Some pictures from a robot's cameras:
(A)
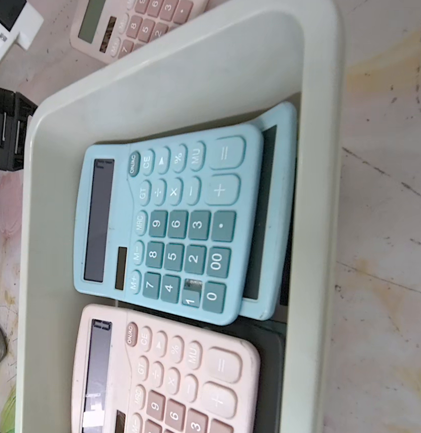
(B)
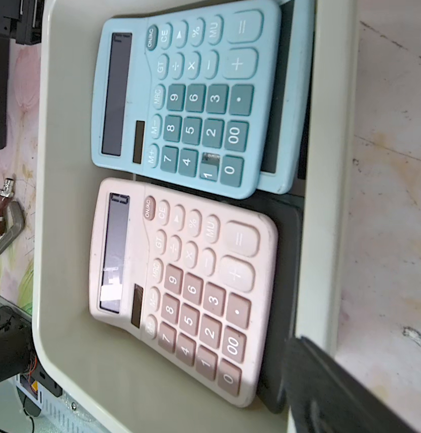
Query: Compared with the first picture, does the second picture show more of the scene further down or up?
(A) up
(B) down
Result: B
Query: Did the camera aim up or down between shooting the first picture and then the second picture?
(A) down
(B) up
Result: A
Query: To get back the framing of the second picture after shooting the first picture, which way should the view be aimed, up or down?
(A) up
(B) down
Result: B
